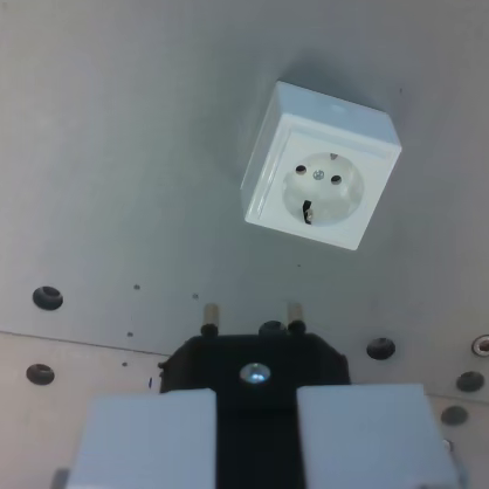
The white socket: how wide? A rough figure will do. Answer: About 7cm
